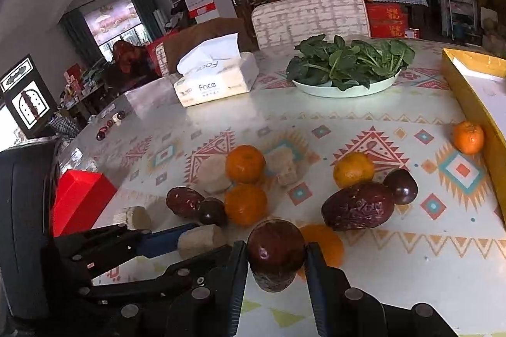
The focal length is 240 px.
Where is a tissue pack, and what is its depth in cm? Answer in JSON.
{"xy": [218, 79], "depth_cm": 36.1}
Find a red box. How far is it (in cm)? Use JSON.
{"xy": [80, 206], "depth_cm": 24.3}
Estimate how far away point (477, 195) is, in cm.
14.5
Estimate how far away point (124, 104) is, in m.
0.689
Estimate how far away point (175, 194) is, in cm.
20.8
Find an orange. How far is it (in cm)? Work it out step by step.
Position in the image: (353, 168)
Edge pixels: (333, 174), (373, 163)
Size in the image = √((373 − 333)² + (174 − 163)²) = 41 px
Actual size ≈ 3.1 cm
Depth = focal length × actual size / size in the image = 240 × 3.1 / 41 = 18.1 cm
